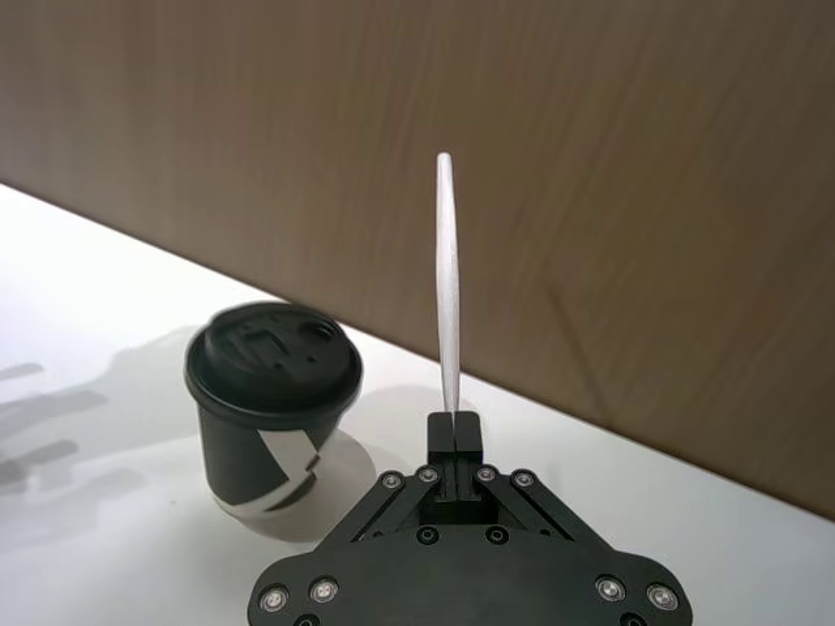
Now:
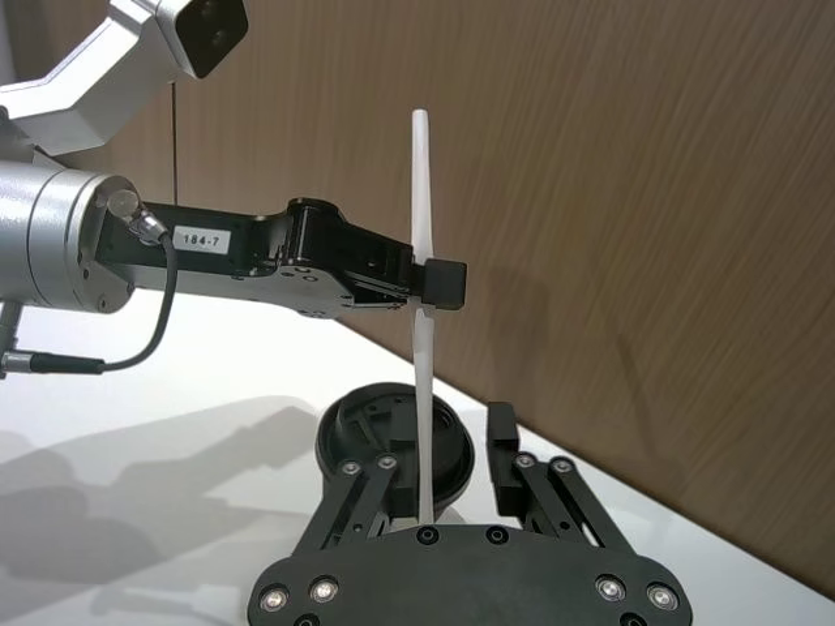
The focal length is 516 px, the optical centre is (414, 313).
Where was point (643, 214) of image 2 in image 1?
[508, 116]
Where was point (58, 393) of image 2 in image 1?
out of view
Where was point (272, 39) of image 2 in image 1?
out of view
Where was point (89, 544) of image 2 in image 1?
out of view
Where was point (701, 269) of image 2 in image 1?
[564, 168]
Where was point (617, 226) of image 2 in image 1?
[484, 131]
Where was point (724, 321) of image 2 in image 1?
[587, 218]
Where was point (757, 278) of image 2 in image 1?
[613, 172]
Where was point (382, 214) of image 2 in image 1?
[239, 139]
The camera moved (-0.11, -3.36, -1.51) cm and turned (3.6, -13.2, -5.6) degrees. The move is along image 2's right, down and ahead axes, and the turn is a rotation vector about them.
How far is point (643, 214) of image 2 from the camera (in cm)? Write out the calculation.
Same point in image 1: (508, 116)
Lens distortion: small
With the camera's turn undone = (508, 116) rotated by (-3.6, 13.2, 5.6) degrees = (654, 156)
Disparity in y = 156 - 214 = -58 px
Pixels from centre = 156 - 313 = -157 px
Depth = (focal length * move down - pixels from centre * move ahead) / disparity = (516 * (-3.36) - (-157) * (-1.51)) / (-58) = (-1733.76 - 237.07) / (-58) = -1970.83 / (-58) = 34.0 cm
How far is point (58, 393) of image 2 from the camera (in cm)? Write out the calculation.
Same point in image 1: out of view, so can't triangulate
Estimated depth ≈ 37.2 cm
